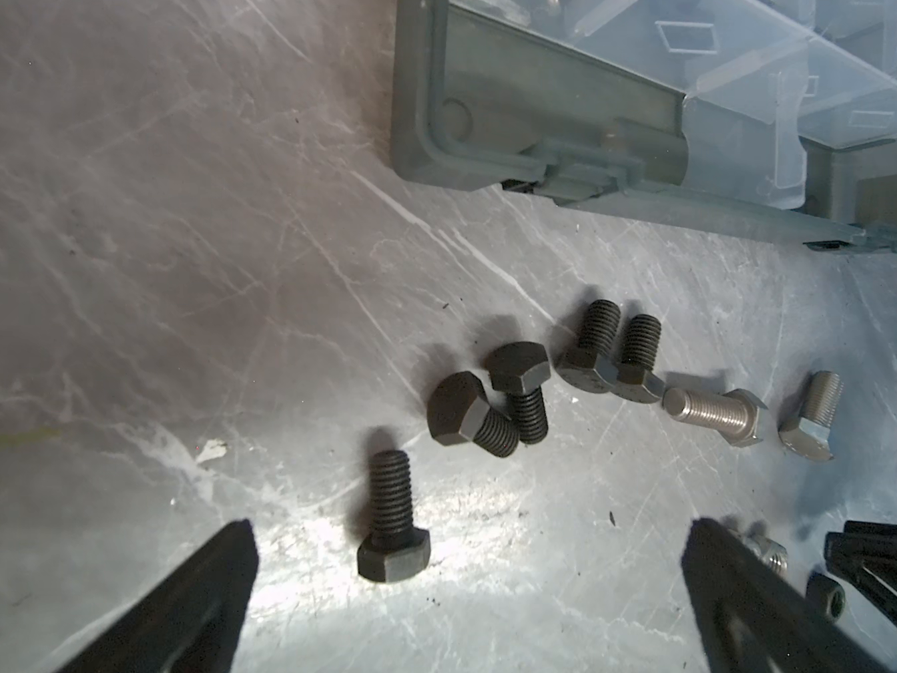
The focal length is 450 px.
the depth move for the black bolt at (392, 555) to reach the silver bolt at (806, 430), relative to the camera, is farther
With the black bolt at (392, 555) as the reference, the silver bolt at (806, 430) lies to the right in the picture.
